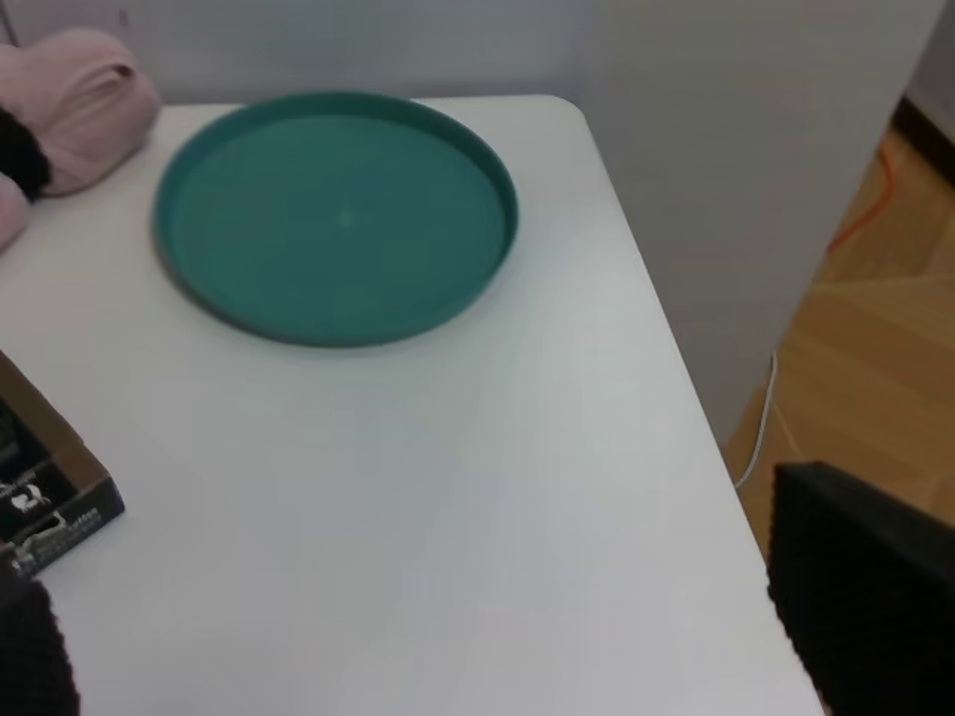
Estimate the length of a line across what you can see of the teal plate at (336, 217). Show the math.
Real size ≈ 19.7 cm
Edge pixels: (152, 220), (518, 220)
Apparent size = 518 − 152 = 366 px
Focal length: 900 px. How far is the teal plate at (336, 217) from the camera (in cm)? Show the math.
Depth = focal length × real size ÷ apparent size = 900 × 19.7 ÷ 366 = 48.4 cm
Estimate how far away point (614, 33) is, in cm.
59.4
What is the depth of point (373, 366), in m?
0.445
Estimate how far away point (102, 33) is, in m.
0.500
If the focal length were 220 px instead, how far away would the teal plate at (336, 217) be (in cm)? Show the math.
Depth = focal length × real size ÷ apparent size = 220 × 19.7 ÷ 366 = 11.8 cm
